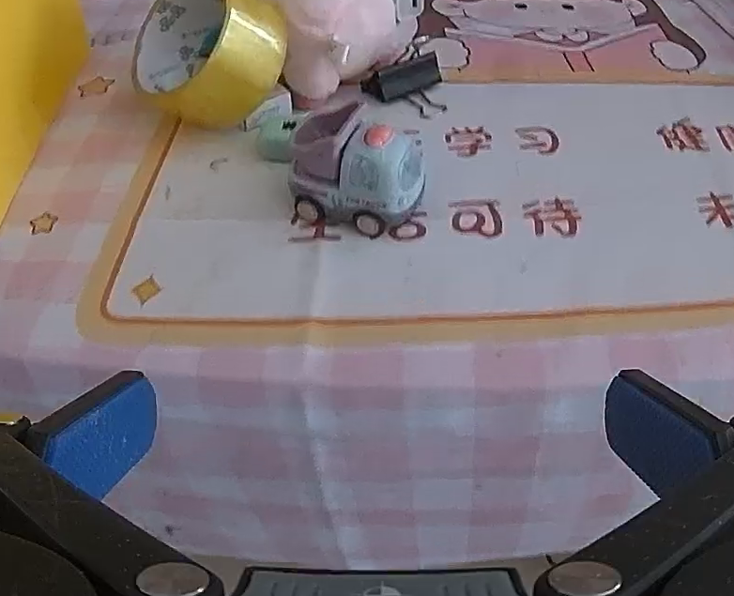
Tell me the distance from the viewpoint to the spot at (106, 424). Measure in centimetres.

10.7 centimetres

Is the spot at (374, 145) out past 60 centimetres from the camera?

Nope

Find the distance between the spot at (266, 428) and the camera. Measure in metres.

0.275 metres

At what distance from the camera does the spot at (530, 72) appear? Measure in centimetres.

40.9 centimetres

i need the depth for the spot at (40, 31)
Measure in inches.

14.6 inches

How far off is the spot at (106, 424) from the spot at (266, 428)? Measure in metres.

0.171 metres

